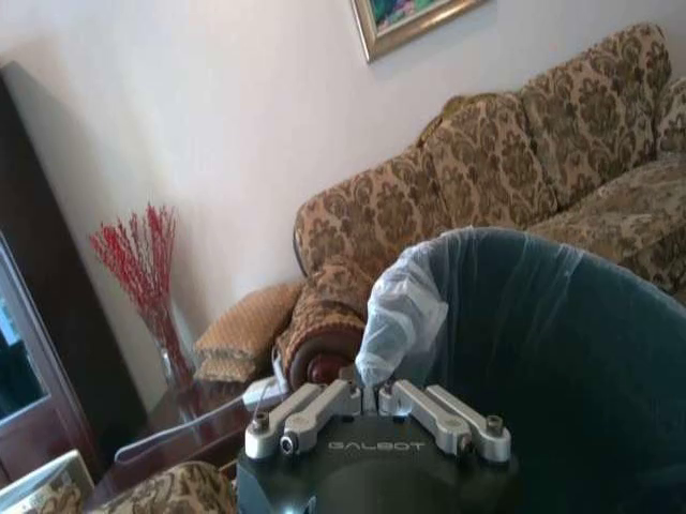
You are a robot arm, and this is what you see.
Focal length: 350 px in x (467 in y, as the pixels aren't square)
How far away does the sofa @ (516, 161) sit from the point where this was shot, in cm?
About 176.7 cm.
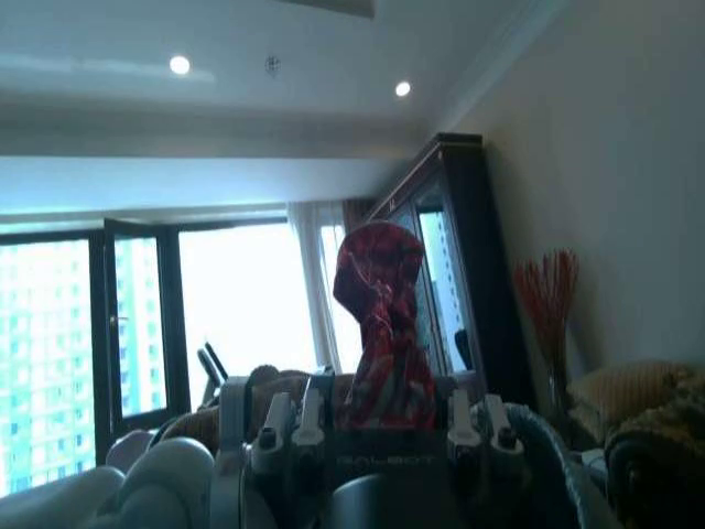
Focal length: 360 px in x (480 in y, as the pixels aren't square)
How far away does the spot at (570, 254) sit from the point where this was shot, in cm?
About 220.8 cm.
